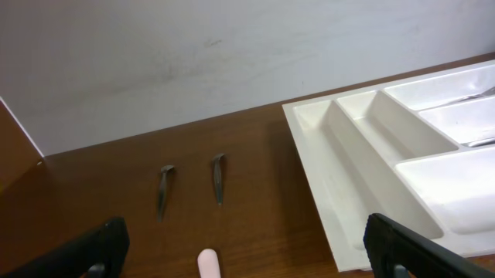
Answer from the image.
Looking at the image, how far left or right of the fingertips is the shiny metal cutlery handle near <217, 169> (millimeters)?
=> 53 to the left
How deep is the shiny metal cutlery handle near <217, 169> relative to the fingertips, in the gripper's pointing direction (millimeters)? Just the number.
=> 291
